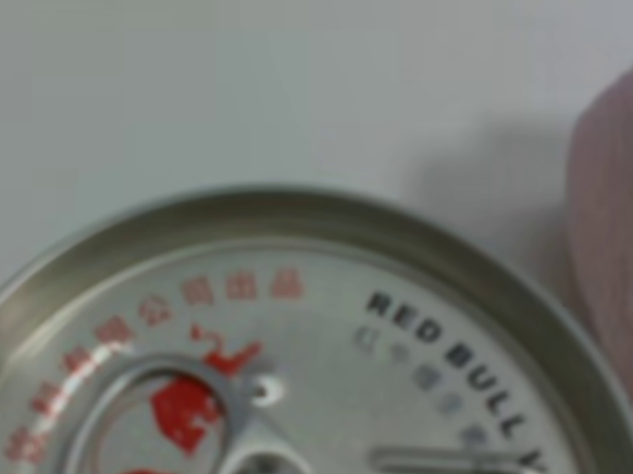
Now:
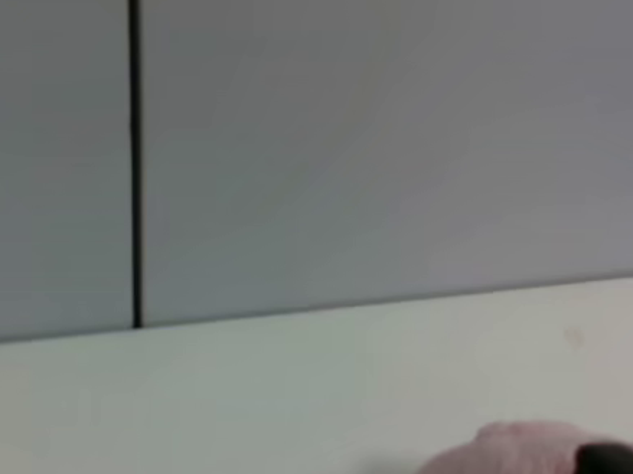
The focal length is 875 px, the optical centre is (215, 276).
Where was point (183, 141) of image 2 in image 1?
out of view
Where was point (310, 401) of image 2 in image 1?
[424, 67]
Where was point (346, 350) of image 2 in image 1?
[470, 10]
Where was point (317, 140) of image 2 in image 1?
out of view
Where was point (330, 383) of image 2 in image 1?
[451, 48]
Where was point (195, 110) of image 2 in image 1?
out of view
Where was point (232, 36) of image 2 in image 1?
out of view
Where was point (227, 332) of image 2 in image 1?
out of view
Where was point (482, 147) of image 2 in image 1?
out of view
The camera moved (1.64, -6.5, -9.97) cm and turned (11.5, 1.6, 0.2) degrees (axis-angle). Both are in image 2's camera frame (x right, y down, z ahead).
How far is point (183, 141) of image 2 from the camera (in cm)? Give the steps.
Same point in image 1: out of view, so can't triangulate
Estimated depth ≈ 38.3 cm
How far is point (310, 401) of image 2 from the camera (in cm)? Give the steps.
Same point in image 1: (424, 67)
Lens distortion: small
With the camera's turn undone = (424, 67) rotated by (-11.5, -1.6, -0.2) degrees = (393, 247)
Disparity in y = 247 − 401 = -154 px
Pixels from centre = 247 − 276 = -29 px
Depth = (focal length × move down − pixels from centre × move ahead) ÷ disparity = (875 × (-6.5) − (-29) × (-9.97)) ÷ (-154) = (-5687.5 − 289.13) ÷ (-154) = -5976.63 ÷ (-154) = 38.8 cm
